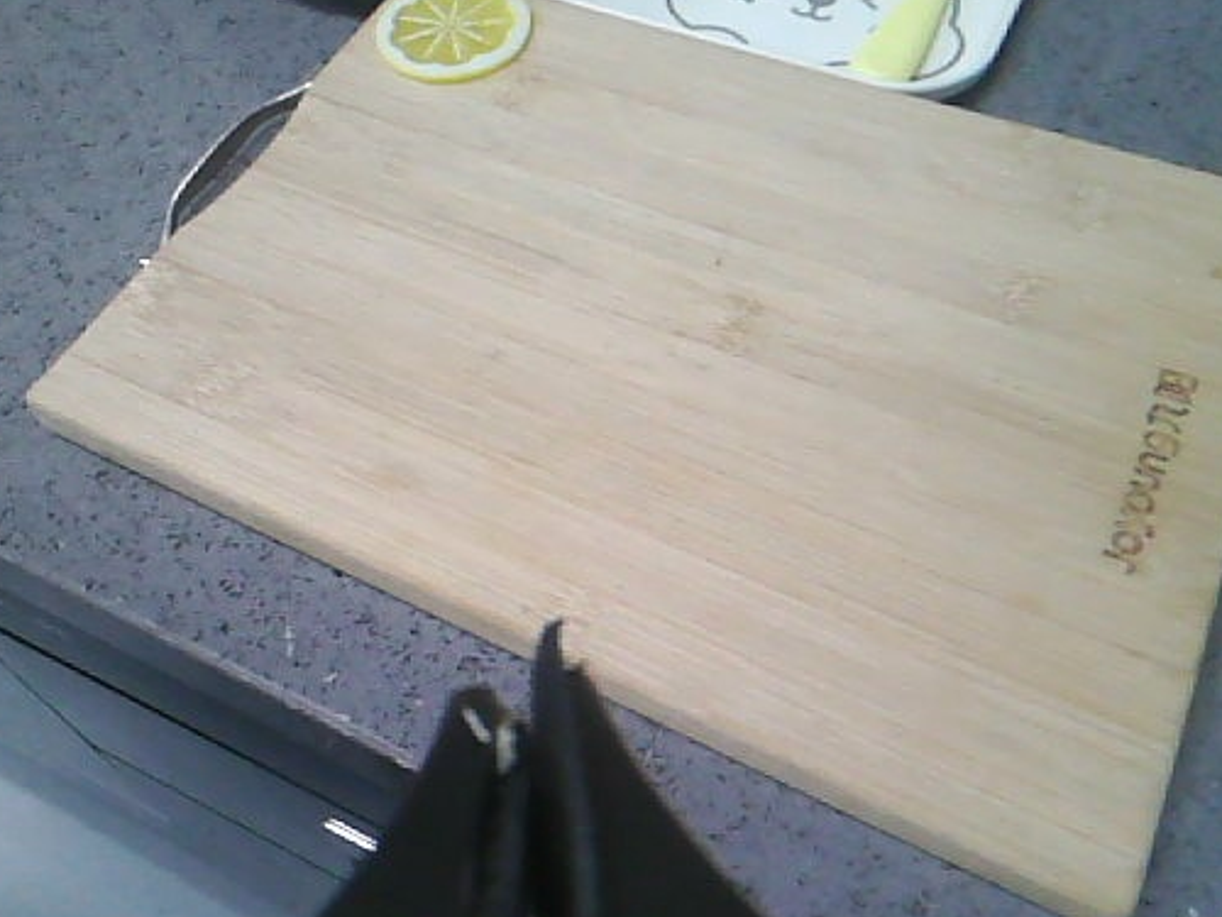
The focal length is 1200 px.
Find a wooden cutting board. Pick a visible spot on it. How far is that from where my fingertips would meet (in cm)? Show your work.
Where the fingertips would meet: pixel (534, 776), depth ≈ 11.7 cm
Wooden cutting board: pixel (844, 394), depth ≈ 34.9 cm
Ahead = object depth - fingertip depth = 34.9 - 11.7 = 23.2 cm
Right of the fingertips ≈ 9.6 cm
Down from the fingertips ≈ -4.7 cm
Total distance = sqrt(ahead^2 + right^2 + down^2) = sqrt(23.2^2 + 9.6^2 + (-4.7)^2) = 25.5 cm
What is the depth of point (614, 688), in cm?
31.0
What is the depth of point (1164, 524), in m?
0.318
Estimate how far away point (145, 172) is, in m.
0.449
